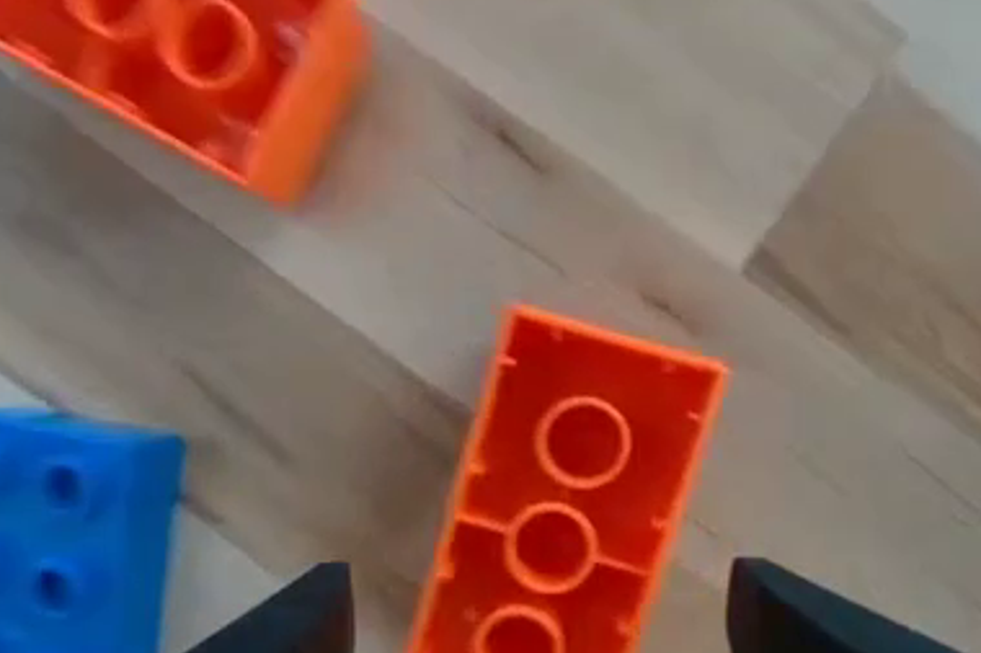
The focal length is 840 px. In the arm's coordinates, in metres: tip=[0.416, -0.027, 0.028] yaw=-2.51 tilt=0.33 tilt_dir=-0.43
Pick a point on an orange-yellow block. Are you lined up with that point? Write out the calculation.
Orange-yellow block: at (600, 398)
Where the gripper would land: (554, 574)
Error right in the picture ~ 0.007 m
Error up in the picture ~ 0.026 m
Picture right, in the arm's axes = (cos(yaw), sin(yaw)) = (cos(-2.51), sin(-2.51)) = (-0.807, -0.590)
Picture up, in the arm's axes = (-sin(yaw), cos(yaw)) = (0.590, -0.807)
Move = error right * picture right + error up * picture up = 0.007 * (-0.807, -0.590) + 0.026 * (0.590, -0.807) = (0.010, -0.025) m
Target = tip + move = (0.416, -0.027) + (0.010, -0.025) = (0.426, -0.052) m
Length of the move = sqrt(0.010**2 + (-0.025)**2) = 0.027 m
Lined up (within 0.02 m)? 0.027 >= 0.02, so no
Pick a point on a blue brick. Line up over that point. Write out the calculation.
Blue brick: at (45, 576)
Where the gripper would land: (554, 574)
Error right in the picture ~ -0.080 m
Error up in the picture ~ -0.003 m
Picture right, in the arm's axes = (cos(yaw), sin(yaw)) = (cos(-2.51), sin(-2.51)) = (-0.807, -0.590)
Picture up, in the arm's axes = (-sin(yaw), cos(yaw)) = (0.590, -0.807)
Move = error right * picture right + error up * picture up = -0.080 * (-0.807, -0.590) + (-0.003) * (0.590, -0.807) = (0.063, 0.050) m
Target = tip + move = (0.416, -0.027) + (0.063, 0.050) = (0.479, 0.023) m
Length of the move = sqrt(0.063**2 + 0.050**2) = 0.080 m
Lined up already (within 0.02 m)? 0.080 >= 0.02, so no
